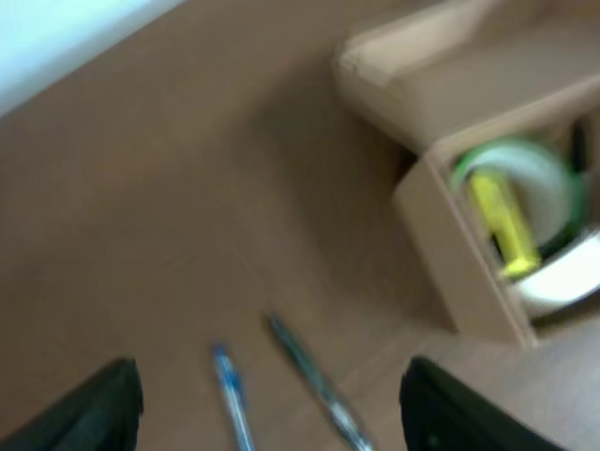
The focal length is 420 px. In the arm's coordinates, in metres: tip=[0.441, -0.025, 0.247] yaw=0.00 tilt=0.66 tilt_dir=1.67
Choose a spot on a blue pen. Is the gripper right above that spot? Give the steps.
Blue pen: pixel (224, 369)
Spot straight below the gripper: (300, 334)
Error right in the picture ≈ -0.062 m
Error up in the picture ≈ -0.028 m
Picture right, in the arm's axes = (cos(yaw), sin(yaw)) = (cos(0.00), sin(0.00)) = (1.000, 0.000)
Picture up, in the arm's axes = (-sin(yaw), cos(yaw)) = (0.000, 1.000)
Move = error right * picture right + error up * picture up = -0.062 * (1.000, 0.000) + (-0.028) * (0.000, 1.000) = (-0.062, -0.028) m
Target = tip + move = (0.441, -0.025) + (-0.062, -0.028) = (0.379, -0.053) m
Length of the move = sqrt((-0.062)^2 + (-0.028)^2) = 0.068 m
Lined up (within 0.02 m)? 0.068 >= 0.02, so no
